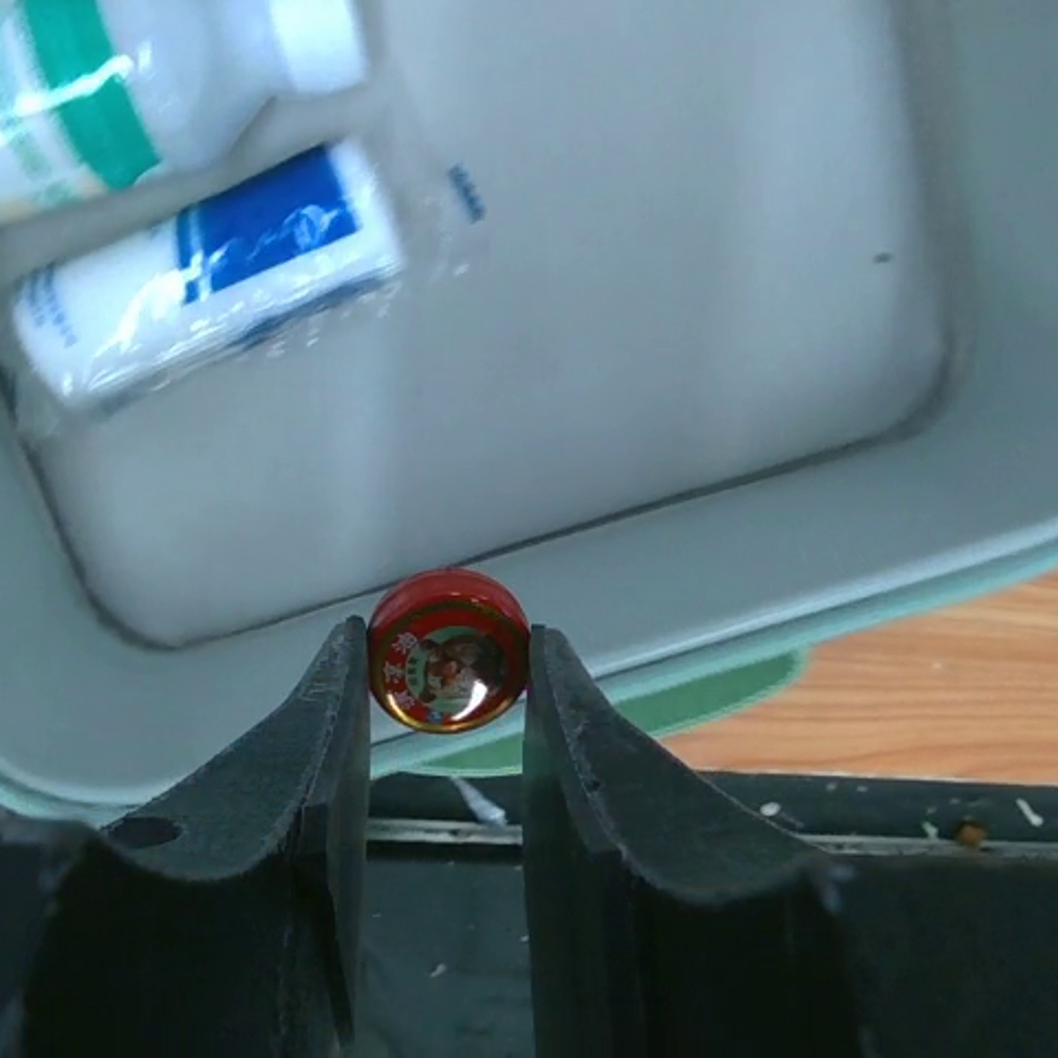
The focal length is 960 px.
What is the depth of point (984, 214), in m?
0.222
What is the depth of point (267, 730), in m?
0.101
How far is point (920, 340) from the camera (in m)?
0.244
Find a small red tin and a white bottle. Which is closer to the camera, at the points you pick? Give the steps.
Small red tin: pixel (446, 618), depth ≈ 13.9 cm
White bottle: pixel (128, 314), depth ≈ 19.9 cm
Compare the depths: 13.9 < 19.9
Closer: small red tin
